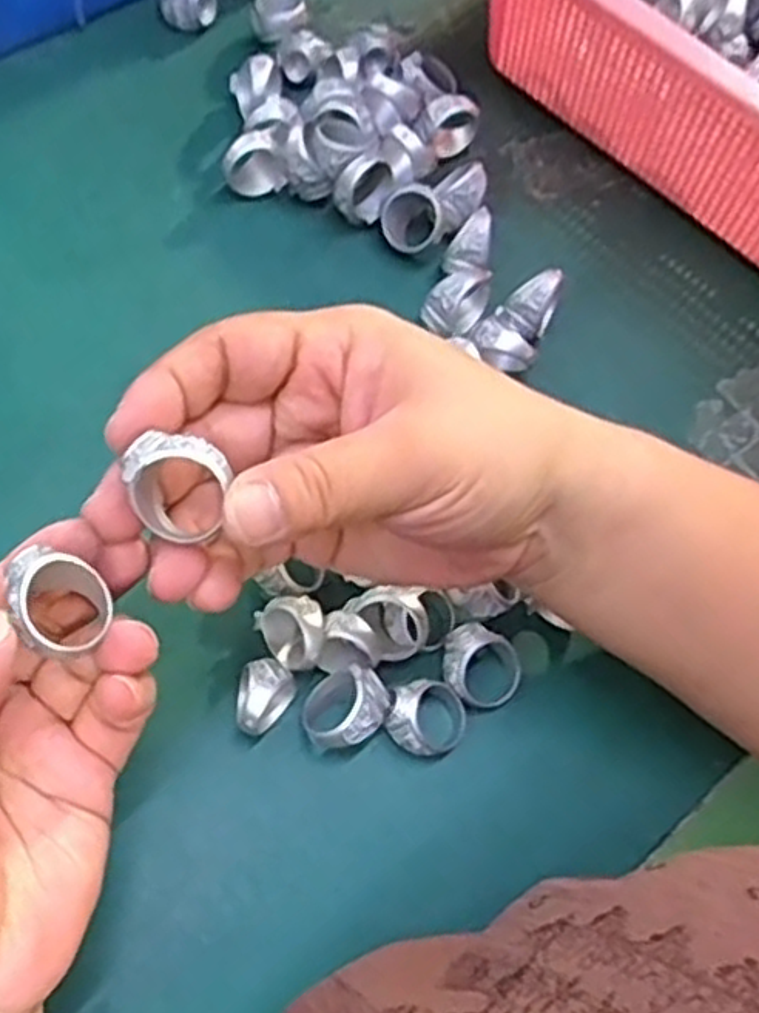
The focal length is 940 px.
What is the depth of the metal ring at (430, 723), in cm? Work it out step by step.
Edge pixels: (385, 719), (466, 719)
Physical span ≈ 2.8 cm
Span in the image = 466 - 385 = 81 px
Distance from the camera = focal length · physical span / span in the image = 940 · 2.8 / 81 = 32.5 cm
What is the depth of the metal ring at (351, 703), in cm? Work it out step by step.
Edge pixels: (302, 708), (390, 708)
Physical span ≈ 3.0 cm
Span in the image = 390 - 302 = 88 px
Distance from the camera = focal length · physical span / span in the image = 940 · 3.0 / 88 = 32.0 cm
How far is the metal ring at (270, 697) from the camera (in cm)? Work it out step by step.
Edge pixels: (262, 658), (262, 736)
Physical span ≈ 2.7 cm
Span in the image = 736 - 658 = 78 px
Distance from the camera = focal length · physical span / span in the image = 940 · 2.7 / 78 = 32.5 cm
